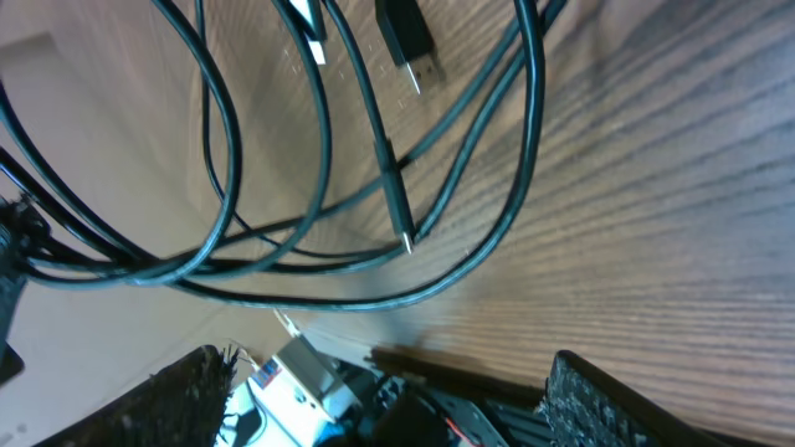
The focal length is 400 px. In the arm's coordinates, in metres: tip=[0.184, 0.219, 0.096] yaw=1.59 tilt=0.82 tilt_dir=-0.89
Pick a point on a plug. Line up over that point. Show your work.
Plug: pixel (415, 31)
Where the gripper would land: (587, 142)
Gap right in the picture ≈ -0.078 m
Gap up in the picture ≈ 0.018 m
Picture right, in the arm's axes = (cos(yaw), sin(yaw)) = (cos(1.59), sin(1.59)) = (-0.019, 1.000)
Picture up, in the arm's axes = (-sin(yaw), cos(yaw)) = (-1.000, -0.019)
Move = gap right × picture right + gap up × picture up = -0.078 × (-0.019, 1.000) + 0.018 × (-1.000, -0.019) = (-0.017, -0.078) m
New position = tip + move = (0.184, 0.219) + (-0.017, -0.078) = (0.167, 0.141) m
Distance to move = √((-0.017)² + (-0.078)²) = 0.080 m
Lined up to begin with (within 0.02 m)? 0.080 ≥ 0.02, so no
